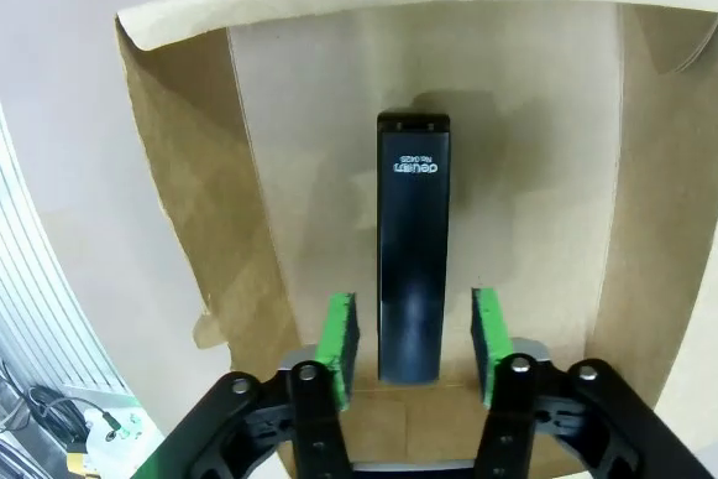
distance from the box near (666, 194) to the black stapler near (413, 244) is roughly eleven centimetres
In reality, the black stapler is three centimetres wide.
